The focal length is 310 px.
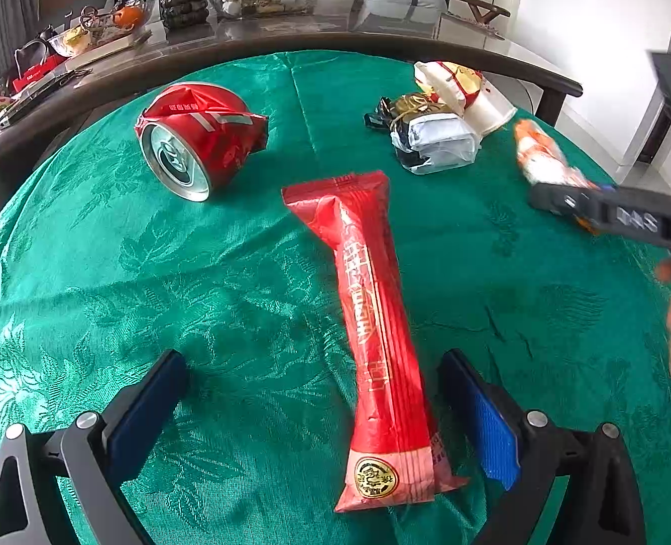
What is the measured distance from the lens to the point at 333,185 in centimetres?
11.1

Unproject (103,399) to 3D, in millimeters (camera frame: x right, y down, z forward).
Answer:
(-93, 52, 91)

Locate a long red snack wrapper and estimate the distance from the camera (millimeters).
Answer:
[377,333], 83 millimeters

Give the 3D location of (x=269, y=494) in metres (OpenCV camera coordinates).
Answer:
(-0.020, 0.074, 0.081)

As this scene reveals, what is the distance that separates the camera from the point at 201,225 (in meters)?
0.15

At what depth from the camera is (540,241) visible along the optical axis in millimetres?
160

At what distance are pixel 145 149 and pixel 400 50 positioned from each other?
1.247 feet

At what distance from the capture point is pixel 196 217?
0.15m

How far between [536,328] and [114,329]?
19.6 cm

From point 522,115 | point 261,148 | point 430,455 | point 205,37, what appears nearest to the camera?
point 430,455

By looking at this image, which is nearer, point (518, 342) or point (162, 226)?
point (518, 342)

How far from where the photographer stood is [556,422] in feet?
0.32

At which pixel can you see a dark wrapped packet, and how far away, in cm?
(430,137), 16.1 cm

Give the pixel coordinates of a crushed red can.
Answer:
(197, 147)

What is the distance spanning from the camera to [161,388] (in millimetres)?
84

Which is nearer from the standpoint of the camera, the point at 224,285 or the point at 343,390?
the point at 343,390

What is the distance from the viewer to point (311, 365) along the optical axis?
0.11 meters

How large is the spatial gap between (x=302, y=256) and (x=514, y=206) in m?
0.14

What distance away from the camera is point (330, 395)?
0.341ft
